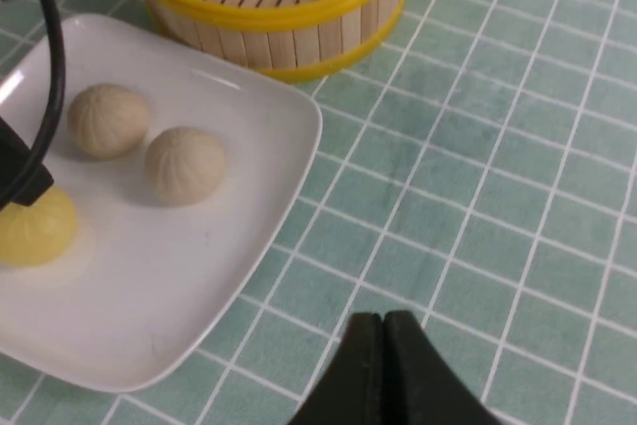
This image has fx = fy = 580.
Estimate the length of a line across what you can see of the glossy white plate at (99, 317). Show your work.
Real span ≈ 24.7 cm
Opposite edges: (35, 367), (210, 57)
Apparent span = √((210 − 35)² + (367 − 57)²) = 356 px
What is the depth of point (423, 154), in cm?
43.8
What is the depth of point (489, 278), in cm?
38.6
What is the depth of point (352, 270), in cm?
38.9
